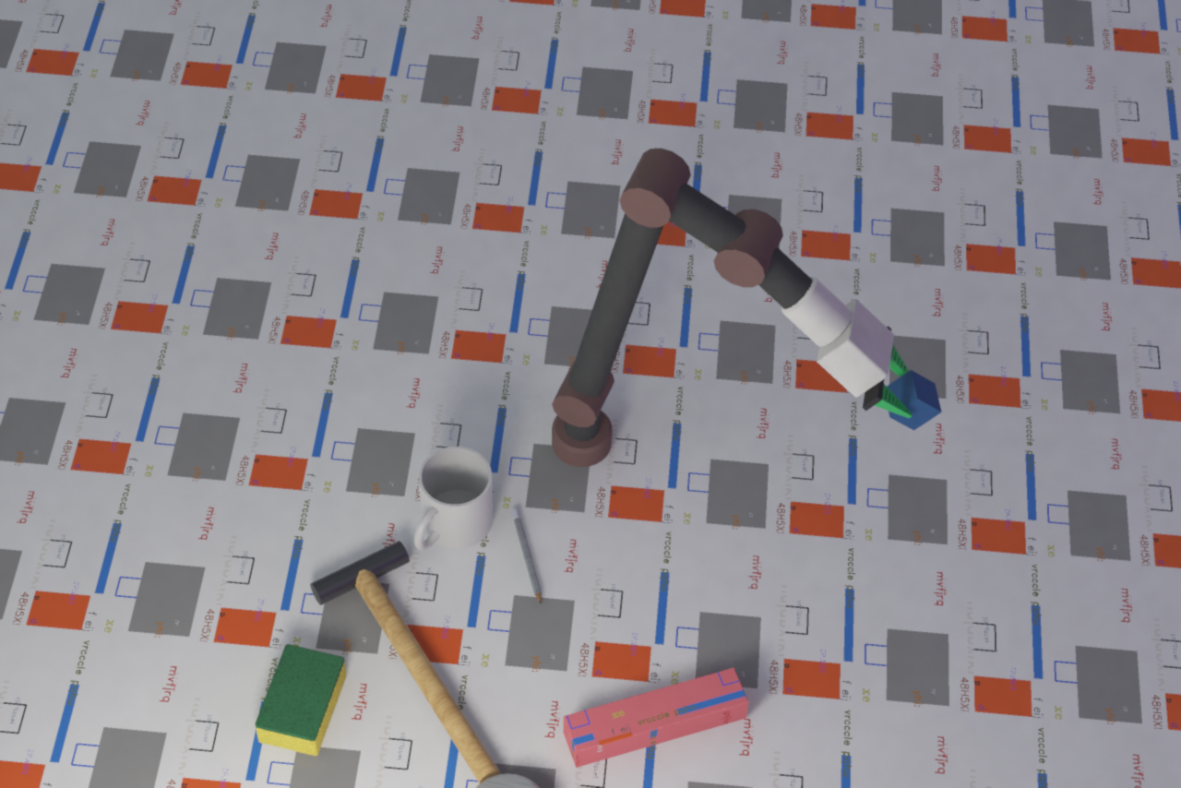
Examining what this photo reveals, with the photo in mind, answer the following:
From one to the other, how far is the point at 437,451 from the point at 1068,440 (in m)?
0.746

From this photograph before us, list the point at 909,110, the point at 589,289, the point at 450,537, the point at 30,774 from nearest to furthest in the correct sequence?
the point at 30,774 < the point at 450,537 < the point at 589,289 < the point at 909,110

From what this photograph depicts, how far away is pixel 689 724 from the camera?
2.264 metres

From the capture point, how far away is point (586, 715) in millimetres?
2254

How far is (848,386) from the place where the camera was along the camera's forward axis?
85.41 inches

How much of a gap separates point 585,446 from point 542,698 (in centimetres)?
31.3

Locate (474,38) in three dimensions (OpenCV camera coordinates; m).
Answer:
(-0.157, -0.481, 2.902)

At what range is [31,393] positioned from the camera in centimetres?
253.1

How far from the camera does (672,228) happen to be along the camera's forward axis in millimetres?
2708

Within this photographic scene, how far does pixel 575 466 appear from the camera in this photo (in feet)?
8.145

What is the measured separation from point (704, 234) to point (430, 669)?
0.564 m

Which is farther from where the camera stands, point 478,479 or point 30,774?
point 478,479

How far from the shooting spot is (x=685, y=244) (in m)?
2.692

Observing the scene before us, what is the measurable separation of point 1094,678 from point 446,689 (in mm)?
704

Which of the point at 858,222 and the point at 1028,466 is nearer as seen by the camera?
the point at 1028,466

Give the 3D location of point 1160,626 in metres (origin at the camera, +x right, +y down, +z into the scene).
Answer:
(0.631, 0.257, 2.378)

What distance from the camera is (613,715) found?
7.397ft
